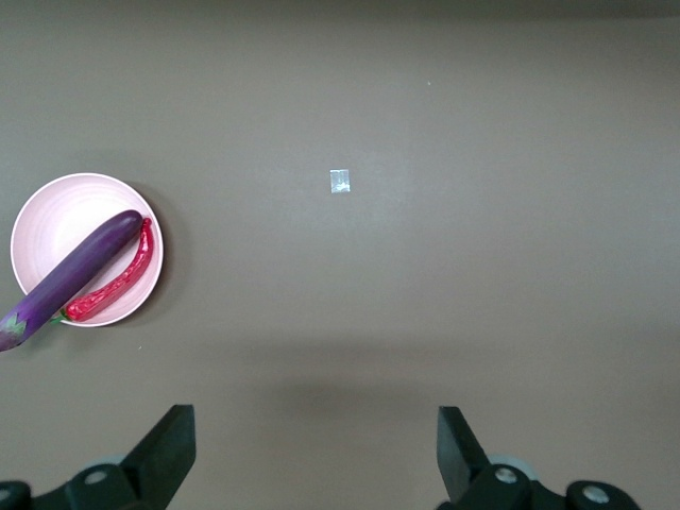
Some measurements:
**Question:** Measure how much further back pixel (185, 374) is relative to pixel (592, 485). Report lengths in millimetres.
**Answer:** It's 452mm farther away.

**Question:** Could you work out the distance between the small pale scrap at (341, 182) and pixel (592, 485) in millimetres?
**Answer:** About 471mm, straight-line.

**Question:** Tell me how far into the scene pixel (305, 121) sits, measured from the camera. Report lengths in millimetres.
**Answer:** The camera is 538mm from pixel (305, 121).

